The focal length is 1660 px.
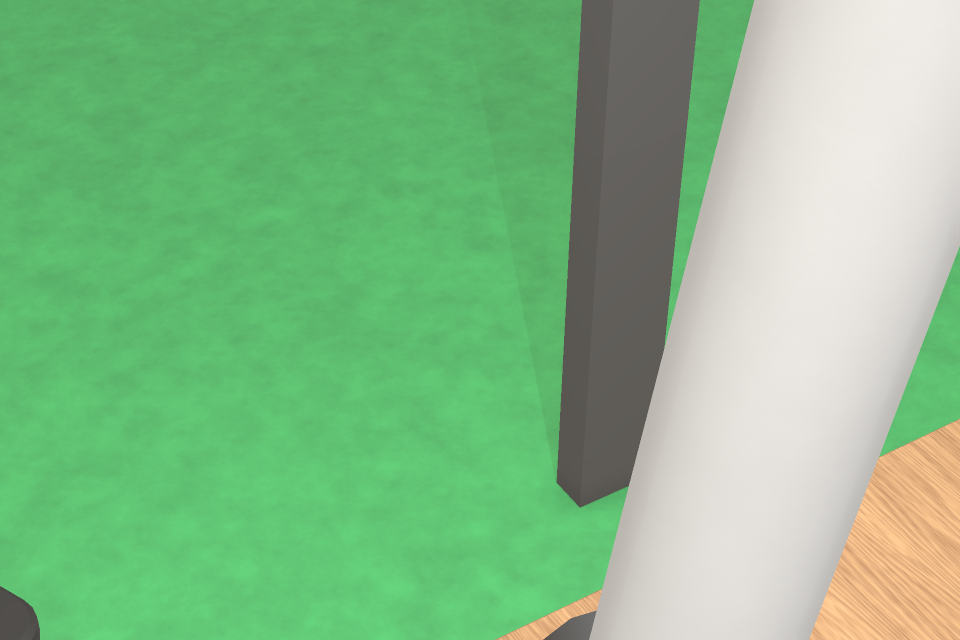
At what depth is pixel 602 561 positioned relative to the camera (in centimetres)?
218.9

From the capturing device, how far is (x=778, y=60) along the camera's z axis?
46.4cm

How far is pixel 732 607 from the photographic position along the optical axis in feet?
1.892

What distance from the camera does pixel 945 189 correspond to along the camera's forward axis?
47.3 cm

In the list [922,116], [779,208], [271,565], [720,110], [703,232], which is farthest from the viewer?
[720,110]

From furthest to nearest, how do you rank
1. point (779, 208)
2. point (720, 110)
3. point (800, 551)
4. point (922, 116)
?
point (720, 110) > point (800, 551) > point (779, 208) > point (922, 116)

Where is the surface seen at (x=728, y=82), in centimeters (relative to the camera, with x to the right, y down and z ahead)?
(47.5, -45.4, 316.4)

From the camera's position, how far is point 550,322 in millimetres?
2584

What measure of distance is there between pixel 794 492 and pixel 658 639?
0.091m

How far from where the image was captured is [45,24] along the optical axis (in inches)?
130.61

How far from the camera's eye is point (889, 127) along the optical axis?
45.5 cm

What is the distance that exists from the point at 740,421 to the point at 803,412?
0.021 meters

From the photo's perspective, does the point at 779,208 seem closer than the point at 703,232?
Yes

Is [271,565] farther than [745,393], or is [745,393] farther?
[271,565]

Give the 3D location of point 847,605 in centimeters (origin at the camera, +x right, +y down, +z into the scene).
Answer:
(23.2, 18.0, 104.6)

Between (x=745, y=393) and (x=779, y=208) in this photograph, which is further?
(x=745, y=393)

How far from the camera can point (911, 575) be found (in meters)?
1.067

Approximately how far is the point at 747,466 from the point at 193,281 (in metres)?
2.193

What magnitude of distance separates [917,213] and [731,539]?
0.139 m

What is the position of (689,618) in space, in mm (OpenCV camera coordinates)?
(74, 105, 585)

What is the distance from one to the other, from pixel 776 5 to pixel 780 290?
8.7 cm

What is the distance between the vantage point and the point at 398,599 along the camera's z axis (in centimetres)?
213.4

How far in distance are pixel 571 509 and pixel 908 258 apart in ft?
5.906
